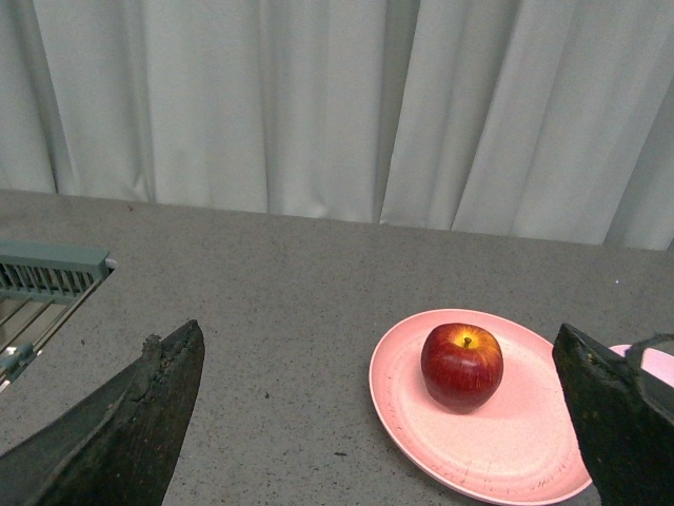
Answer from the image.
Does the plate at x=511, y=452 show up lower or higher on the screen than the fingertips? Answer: Lower.
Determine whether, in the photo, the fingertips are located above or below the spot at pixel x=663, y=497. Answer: Above.
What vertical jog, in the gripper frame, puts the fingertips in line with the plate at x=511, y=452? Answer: Down: 10.9 in.
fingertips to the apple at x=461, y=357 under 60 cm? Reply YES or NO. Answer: YES.
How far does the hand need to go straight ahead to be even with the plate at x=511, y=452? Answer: 6.4 in.
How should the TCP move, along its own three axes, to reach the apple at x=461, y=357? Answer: Right: 4.1 in, then down: 8.0 in, then forward: 8.2 in.
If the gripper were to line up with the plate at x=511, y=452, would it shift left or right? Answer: Right.
